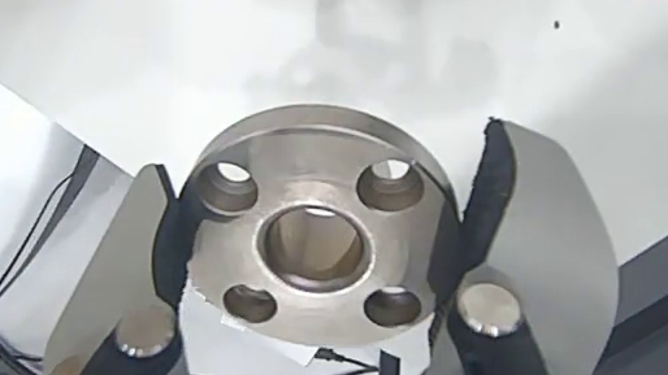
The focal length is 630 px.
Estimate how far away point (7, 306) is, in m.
1.105
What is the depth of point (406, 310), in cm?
12.4
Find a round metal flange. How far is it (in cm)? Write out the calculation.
Position in the image: (322, 210)
Edges: (199, 225), (455, 225)
Apparent size = 455 - 199 = 256 px
True size ≈ 4.7 cm
Distance = focal length * true size / apparent size = 630 * 4.7 / 256 = 11.6 cm
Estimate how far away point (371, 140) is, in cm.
10.4
